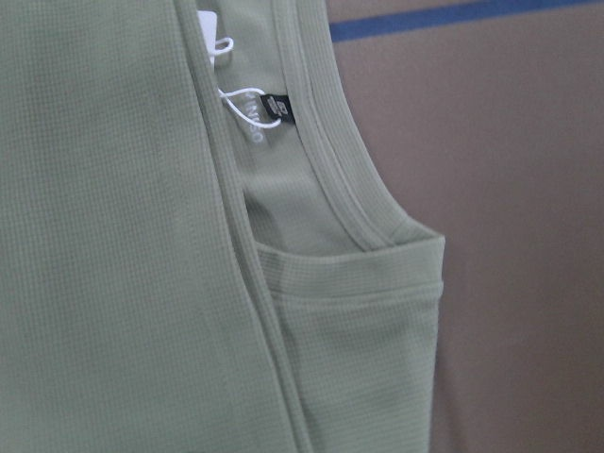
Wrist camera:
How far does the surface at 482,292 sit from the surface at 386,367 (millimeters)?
Just about 56 mm.
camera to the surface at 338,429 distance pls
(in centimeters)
It's about 18.6 cm away.
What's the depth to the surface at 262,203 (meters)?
0.196 m.
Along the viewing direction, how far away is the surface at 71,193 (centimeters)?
19.1 cm, roughly.
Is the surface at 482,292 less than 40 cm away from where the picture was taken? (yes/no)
yes
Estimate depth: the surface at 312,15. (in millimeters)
206 mm or so.
